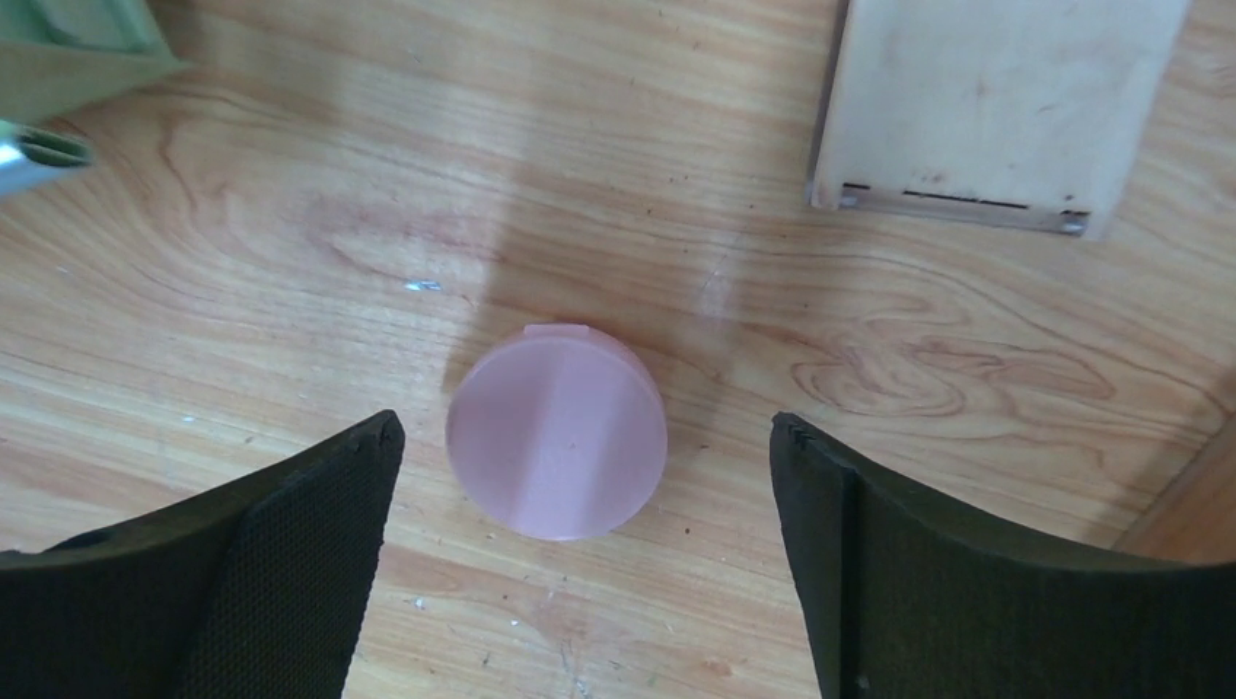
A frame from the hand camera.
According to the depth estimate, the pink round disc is 0.15 meters from the camera.
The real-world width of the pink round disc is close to 0.05 meters.
